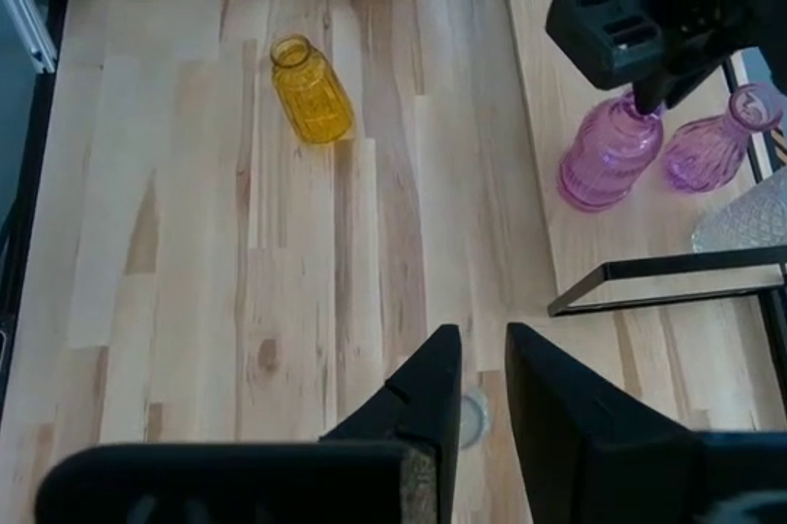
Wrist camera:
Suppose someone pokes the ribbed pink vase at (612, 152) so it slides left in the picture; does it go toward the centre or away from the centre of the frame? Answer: Toward the centre.
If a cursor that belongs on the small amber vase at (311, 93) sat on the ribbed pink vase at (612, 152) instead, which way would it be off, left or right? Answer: Right.
